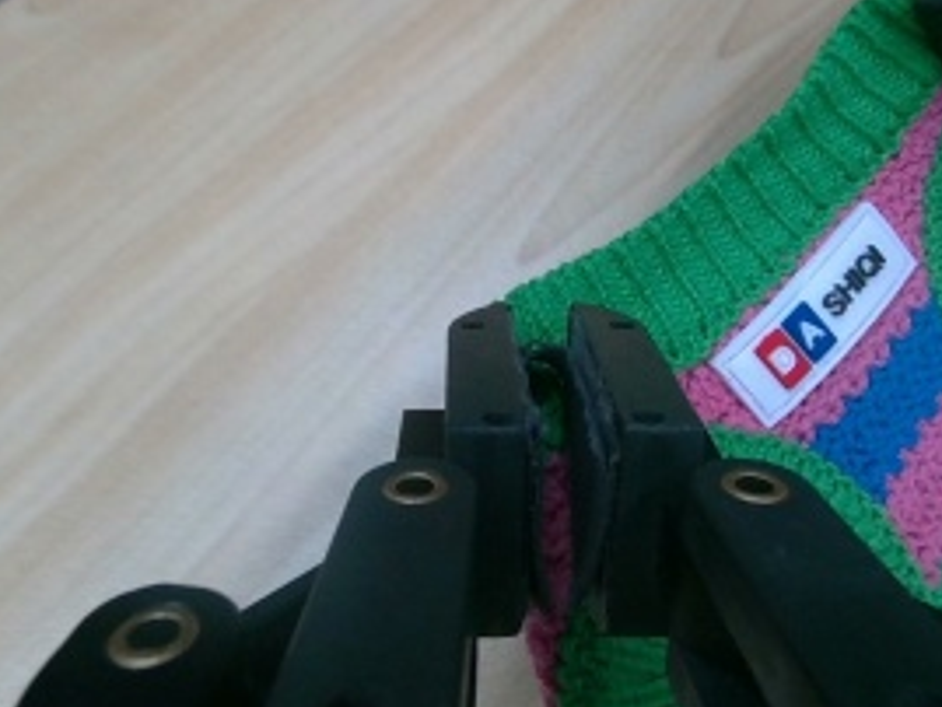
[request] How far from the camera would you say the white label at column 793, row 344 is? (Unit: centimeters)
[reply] 12
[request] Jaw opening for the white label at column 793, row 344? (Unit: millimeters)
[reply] 15
